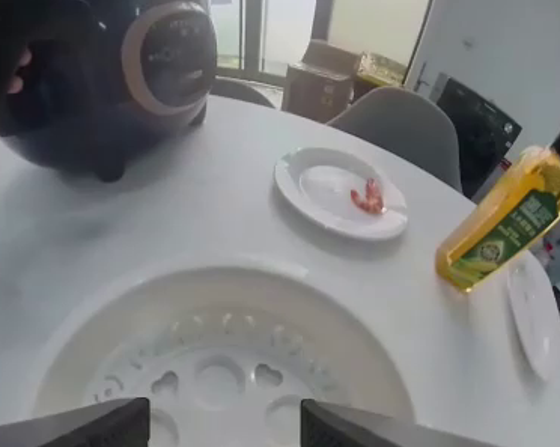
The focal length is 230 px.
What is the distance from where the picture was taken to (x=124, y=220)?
31.8cm

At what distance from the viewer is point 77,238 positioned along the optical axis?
10.99 inches

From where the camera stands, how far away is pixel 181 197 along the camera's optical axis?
1.203 feet

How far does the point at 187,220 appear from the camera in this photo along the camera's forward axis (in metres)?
0.341

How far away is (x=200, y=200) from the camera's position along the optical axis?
0.371 m

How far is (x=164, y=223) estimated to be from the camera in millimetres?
329

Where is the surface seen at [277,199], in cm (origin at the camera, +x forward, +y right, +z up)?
(41.0, -0.3, 4.2)

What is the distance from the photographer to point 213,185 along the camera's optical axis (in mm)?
397

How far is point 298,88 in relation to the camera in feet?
10.231
